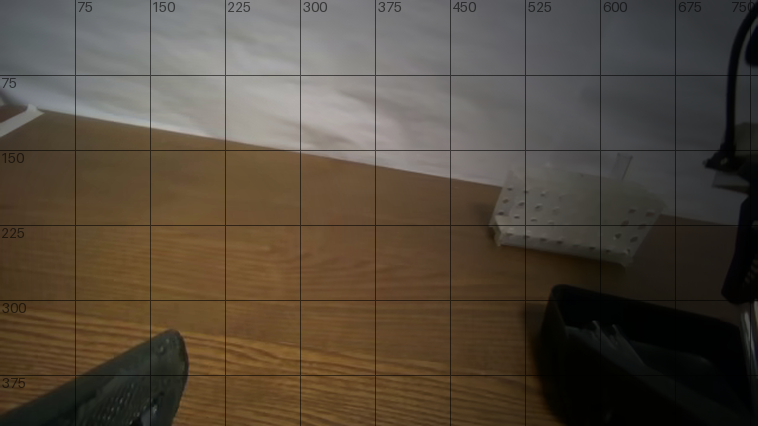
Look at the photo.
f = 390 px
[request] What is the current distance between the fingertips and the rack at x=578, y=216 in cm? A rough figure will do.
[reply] Looks like 45 cm.
